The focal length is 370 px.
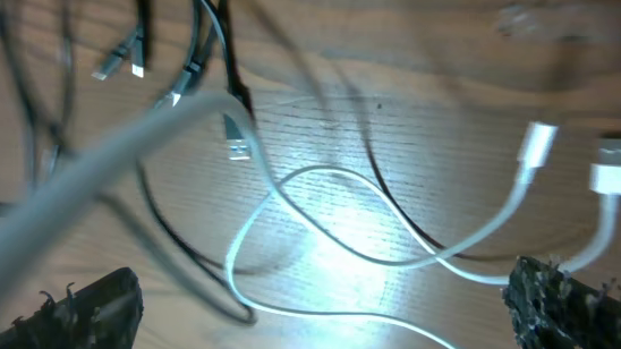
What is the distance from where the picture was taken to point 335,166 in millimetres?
222

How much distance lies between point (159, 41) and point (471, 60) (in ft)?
0.596

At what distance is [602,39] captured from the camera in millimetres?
157

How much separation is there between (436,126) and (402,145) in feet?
0.068

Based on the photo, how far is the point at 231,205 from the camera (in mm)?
259

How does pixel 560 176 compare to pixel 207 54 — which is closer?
pixel 560 176

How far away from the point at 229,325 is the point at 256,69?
21.5 cm

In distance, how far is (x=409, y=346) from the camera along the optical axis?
0.258 meters

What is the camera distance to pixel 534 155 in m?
0.184

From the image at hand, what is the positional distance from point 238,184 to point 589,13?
0.209 meters

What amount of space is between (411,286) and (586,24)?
0.555 feet

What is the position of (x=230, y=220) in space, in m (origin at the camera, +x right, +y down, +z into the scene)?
(-0.057, 0.033, 0.265)

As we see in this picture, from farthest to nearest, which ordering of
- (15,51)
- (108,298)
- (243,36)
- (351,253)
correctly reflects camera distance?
(15,51) > (351,253) > (243,36) > (108,298)

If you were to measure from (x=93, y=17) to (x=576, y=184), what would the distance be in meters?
0.299

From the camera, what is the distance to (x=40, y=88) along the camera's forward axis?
0.897 feet

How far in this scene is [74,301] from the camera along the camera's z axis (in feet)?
0.244

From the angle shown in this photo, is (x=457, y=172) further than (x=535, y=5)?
Yes

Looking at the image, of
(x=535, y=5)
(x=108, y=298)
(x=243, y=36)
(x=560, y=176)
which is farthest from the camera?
(x=243, y=36)

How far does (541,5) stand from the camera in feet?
0.522

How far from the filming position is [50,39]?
25.2 centimetres

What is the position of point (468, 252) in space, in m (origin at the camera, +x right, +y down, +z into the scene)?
(0.093, 0.046, 0.216)

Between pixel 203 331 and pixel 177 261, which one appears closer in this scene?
pixel 177 261

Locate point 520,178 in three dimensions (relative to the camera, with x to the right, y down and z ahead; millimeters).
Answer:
(110, 2, 191)
